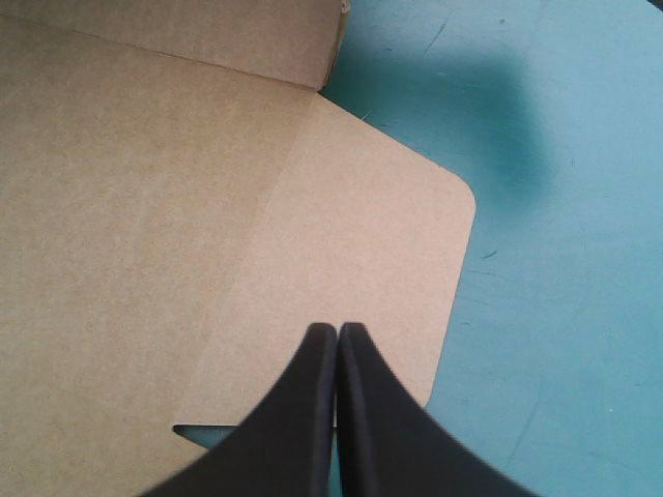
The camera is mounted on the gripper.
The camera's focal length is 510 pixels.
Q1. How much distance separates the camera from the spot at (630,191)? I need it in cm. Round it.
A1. About 27 centimetres.

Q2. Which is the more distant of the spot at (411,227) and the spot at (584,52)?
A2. The spot at (584,52).

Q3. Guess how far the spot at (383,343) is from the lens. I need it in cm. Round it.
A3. About 23 centimetres.

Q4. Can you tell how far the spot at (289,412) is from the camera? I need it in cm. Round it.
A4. About 8 centimetres.

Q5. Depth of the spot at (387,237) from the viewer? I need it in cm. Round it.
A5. About 25 centimetres.

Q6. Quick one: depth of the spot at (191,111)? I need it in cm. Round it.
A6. About 29 centimetres.

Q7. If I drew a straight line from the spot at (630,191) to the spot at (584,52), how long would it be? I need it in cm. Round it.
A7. About 9 centimetres.

